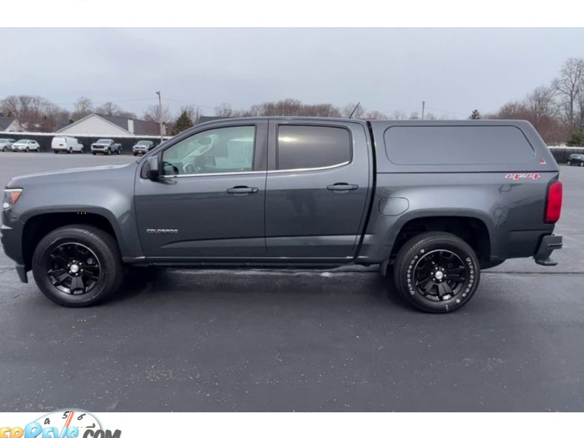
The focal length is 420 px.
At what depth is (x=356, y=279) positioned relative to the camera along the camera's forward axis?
5.29 m

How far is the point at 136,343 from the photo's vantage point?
11.6 ft

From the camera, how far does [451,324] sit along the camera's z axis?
4.06m

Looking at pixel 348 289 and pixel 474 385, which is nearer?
pixel 474 385

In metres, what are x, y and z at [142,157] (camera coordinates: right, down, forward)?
(-1.54, -0.63, 4.22)

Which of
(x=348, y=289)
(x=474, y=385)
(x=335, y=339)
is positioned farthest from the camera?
(x=348, y=289)

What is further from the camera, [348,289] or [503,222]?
[348,289]

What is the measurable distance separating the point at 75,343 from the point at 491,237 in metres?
4.00

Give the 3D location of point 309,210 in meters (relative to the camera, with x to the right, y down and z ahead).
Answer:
(0.17, -0.09, 4.15)

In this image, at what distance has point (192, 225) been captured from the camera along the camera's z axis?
4.15 metres

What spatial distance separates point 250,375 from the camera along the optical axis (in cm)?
310

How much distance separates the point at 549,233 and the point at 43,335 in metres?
4.93

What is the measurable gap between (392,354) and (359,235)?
4.04ft

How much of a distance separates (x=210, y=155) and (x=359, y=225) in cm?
167

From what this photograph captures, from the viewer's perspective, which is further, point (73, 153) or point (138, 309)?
point (73, 153)

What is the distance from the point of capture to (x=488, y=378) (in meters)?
3.15

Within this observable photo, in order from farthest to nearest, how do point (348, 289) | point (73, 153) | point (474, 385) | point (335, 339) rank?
point (73, 153)
point (348, 289)
point (335, 339)
point (474, 385)

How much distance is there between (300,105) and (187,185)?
37.2 metres

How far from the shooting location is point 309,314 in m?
4.21

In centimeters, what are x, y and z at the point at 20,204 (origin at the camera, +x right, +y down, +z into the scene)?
(-271, -15, 405)

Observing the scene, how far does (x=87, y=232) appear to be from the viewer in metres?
4.15

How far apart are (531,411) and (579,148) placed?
60270 mm

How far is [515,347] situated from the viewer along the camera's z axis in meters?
3.64
